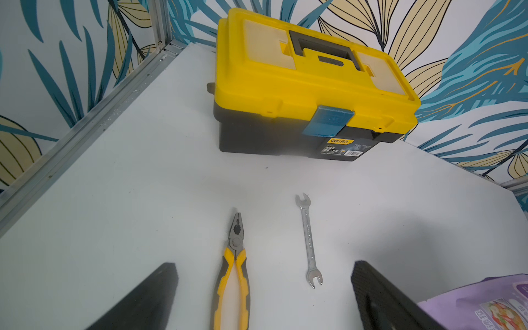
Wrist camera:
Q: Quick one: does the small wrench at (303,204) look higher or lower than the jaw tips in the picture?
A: higher
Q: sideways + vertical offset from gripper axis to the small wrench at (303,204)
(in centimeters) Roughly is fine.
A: right 8 cm; down 14 cm
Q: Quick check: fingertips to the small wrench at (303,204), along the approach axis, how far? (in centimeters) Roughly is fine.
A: 23 cm
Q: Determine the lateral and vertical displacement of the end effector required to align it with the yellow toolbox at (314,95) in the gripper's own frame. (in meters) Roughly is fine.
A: right 0.07 m; up 0.05 m
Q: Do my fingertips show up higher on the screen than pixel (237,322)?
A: yes
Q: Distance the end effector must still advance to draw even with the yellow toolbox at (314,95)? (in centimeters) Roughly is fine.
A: 21 cm
